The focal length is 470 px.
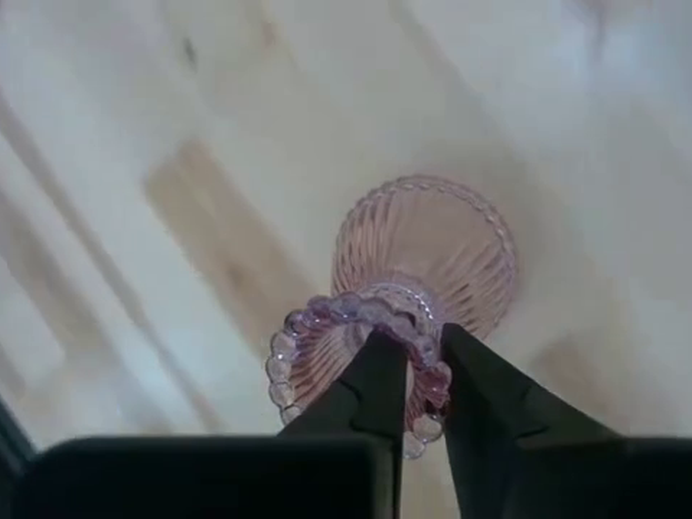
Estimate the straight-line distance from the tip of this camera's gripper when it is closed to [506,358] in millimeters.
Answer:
80

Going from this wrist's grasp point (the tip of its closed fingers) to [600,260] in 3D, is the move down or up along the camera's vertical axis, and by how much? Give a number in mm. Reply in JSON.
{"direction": "up", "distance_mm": 19}

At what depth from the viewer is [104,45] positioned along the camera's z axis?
204 millimetres

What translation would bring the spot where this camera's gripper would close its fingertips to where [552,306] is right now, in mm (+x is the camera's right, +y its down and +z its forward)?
(57, -2, 58)

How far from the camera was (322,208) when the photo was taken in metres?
0.186

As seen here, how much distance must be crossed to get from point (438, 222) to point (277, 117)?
7.6cm

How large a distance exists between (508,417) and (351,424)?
2.1 centimetres

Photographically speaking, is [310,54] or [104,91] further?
[104,91]

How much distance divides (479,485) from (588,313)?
115 millimetres

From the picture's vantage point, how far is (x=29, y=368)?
0.797 ft

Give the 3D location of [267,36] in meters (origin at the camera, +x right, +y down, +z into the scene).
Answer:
(-0.030, -0.085, 0.183)

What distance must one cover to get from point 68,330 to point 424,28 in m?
0.209

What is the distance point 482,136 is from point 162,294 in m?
0.151

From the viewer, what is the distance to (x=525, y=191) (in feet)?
0.536

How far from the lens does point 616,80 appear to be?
150 mm

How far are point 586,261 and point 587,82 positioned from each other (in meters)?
0.061

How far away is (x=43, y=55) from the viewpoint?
21.3cm

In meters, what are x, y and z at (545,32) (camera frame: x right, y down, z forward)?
(0.067, -0.076, 0.154)

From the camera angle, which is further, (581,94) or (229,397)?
(229,397)

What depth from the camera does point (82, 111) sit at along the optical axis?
21.2 cm

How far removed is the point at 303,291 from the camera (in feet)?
0.636

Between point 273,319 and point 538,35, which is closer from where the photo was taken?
point 538,35

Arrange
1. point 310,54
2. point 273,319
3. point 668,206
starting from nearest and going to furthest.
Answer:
point 668,206 → point 310,54 → point 273,319

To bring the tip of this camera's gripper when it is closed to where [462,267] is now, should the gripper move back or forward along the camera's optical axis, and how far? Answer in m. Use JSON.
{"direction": "forward", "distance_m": 0.060}

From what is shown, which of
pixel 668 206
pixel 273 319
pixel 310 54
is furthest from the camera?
pixel 273 319

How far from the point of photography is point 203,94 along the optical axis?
194mm

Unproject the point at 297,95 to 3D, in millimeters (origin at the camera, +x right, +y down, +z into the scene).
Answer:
(-18, -63, 182)
